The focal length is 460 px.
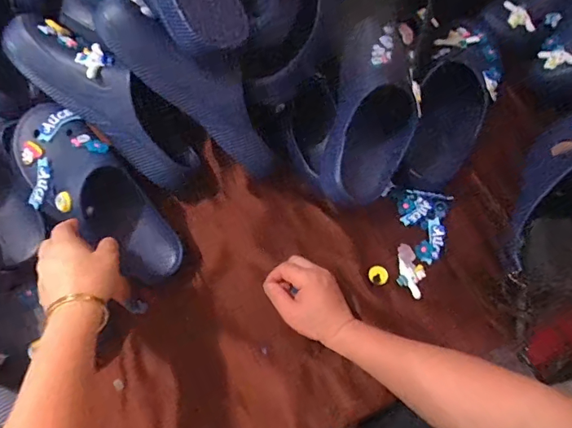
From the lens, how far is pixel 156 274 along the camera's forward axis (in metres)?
0.598

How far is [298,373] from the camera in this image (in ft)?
1.815

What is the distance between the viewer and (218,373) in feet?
1.830

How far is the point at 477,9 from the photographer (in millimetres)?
756

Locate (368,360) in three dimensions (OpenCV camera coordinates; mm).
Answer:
(89, 157, 490)

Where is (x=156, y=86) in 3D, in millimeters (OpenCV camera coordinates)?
(-155, -154, 553)

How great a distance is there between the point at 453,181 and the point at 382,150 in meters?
0.116

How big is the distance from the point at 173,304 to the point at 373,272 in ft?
0.869

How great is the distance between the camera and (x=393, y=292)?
60.0cm

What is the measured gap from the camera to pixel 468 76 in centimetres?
64.7

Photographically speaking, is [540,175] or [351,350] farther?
[540,175]

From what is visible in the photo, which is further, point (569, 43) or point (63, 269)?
point (569, 43)

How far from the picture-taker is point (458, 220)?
65.1 cm

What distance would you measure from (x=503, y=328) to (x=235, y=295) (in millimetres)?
340

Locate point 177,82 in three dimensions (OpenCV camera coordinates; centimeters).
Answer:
(-13.3, -16.1, 56.1)

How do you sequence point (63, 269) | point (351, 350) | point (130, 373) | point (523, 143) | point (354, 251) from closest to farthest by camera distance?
point (63, 269) → point (351, 350) → point (130, 373) → point (354, 251) → point (523, 143)

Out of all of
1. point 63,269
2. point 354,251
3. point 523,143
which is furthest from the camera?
point 523,143

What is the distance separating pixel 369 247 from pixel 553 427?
1.018ft

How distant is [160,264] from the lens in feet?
1.959

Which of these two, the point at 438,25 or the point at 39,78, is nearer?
the point at 39,78

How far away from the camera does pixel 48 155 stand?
1.846 ft

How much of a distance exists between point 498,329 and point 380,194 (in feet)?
0.750

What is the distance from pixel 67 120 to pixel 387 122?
0.415 m
